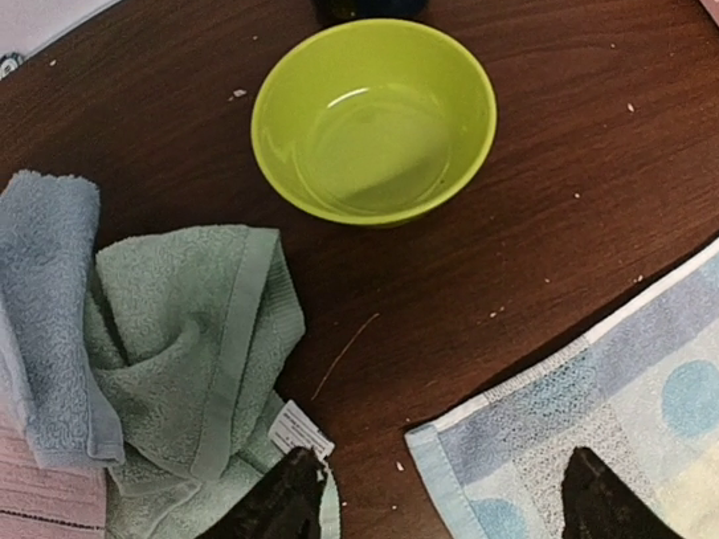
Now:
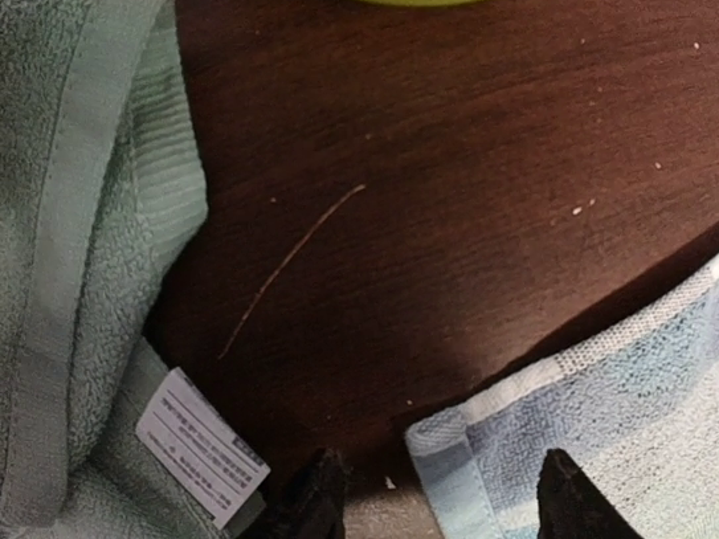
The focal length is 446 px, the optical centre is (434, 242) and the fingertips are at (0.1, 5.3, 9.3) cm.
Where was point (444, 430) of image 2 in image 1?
[425, 435]
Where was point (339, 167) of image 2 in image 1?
[366, 306]
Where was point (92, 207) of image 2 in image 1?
[250, 328]
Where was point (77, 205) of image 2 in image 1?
[243, 326]
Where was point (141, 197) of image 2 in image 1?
[274, 323]
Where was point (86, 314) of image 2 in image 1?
[247, 376]
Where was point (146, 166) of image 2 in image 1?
[275, 309]
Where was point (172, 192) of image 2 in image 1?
[288, 320]
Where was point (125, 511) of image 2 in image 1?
[256, 475]
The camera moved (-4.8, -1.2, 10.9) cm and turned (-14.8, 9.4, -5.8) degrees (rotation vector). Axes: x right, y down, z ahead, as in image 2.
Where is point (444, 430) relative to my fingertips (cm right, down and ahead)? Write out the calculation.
Match in image 1: (425, 435)
Lens distortion: small
Corrected for the turn = (425, 435) rotated by (14.8, -9.4, 5.8) degrees = (341, 306)
Shift in y = 306 - 430 = -124 px
Pixels from centre = 306 - 242 = 64 px
Depth = (focal length * move down - pixels from centre * move ahead) / shift = (446 * (-1.2) - 64 * 10.9) / (-124) = (-535.2 - 697.6) / (-124) = -1232.8 / (-124) = 9.9 cm
Right of the camera ~ 0.2 cm
Down from the camera ~ 4.4 cm
From the fingertips = (right, down, depth) - fingertips = (0.2, 4.4, 9.9) - (0.1, 5.3, 9.3) = (0.1, -0.9, 0.6) cm
Is that point where the fingertips would close? maybe
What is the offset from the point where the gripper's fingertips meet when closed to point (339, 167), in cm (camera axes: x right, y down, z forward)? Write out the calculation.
Match in image 1: (366, 306)
Lens distortion: small
Corrected for the turn = (366, 306) rotated by (14.8, -9.4, 5.8) degrees = (288, 179)
Shift in x = 288 - 339 = -51 px
Pixels from centre = 288 - 434 = -146 px
Depth = (focal length * move right - pixels from centre * move ahead) / shift = (446 * (-4.8) - (-146) * 10.9) / (-51) = (-2140.8 - (-1591.4)) / (-51) = -549.4 / (-51) = 10.8 cm
Right of the camera = (x - centre x) * depth / focal length = (339 - 434) * 10.8 / 446 = -2.3 cm
Down from the camera = (y - centre y) * depth / focal length = (167 - 242) * 10.8 / 446 = -1.8 cm
From the fingertips = (right, down, depth) - fingertips = (-2.3, -1.8, 10.8) - (0.1, 5.3, 9.3) = (-2.4, -7.1, 1.5) cm
Is that point where the fingertips would close? no
